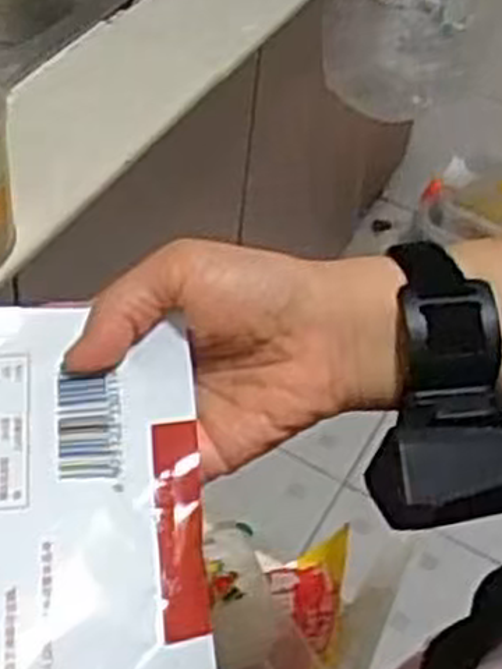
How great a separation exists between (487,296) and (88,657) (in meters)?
0.190

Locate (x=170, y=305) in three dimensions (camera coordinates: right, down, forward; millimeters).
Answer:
(-29, -11, 388)

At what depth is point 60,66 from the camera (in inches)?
30.69

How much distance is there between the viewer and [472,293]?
0.402 metres

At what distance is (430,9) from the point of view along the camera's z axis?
1.096 metres

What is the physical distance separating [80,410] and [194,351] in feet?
0.159

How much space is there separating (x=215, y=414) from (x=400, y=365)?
0.235 ft

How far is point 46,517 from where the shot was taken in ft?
1.170

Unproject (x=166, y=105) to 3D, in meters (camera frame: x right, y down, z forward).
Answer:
(-0.062, -0.168, 0.764)

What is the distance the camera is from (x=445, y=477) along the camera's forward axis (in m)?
0.392

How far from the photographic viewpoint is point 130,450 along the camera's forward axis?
0.378 metres

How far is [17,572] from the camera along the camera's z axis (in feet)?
1.134

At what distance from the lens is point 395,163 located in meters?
1.806

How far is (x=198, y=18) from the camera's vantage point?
2.819 ft

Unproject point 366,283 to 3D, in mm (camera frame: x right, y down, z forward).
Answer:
(44, -20, 404)

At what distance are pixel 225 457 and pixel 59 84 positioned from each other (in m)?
0.450
